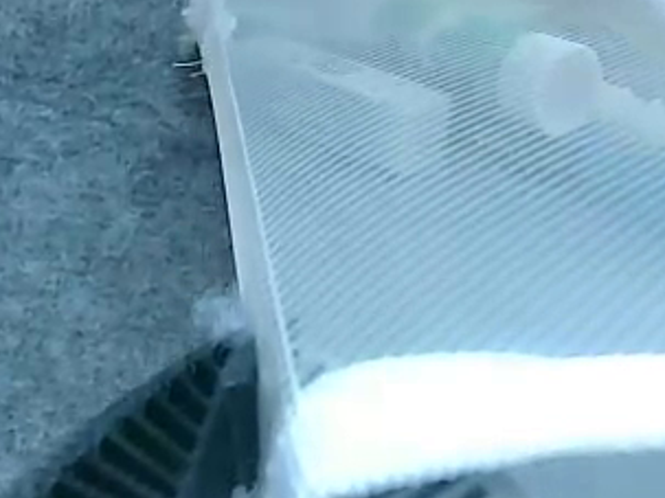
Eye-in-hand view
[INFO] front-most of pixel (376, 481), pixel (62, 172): pixel (376, 481)
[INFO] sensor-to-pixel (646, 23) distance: 27.3 cm
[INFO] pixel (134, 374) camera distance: 26.9 cm
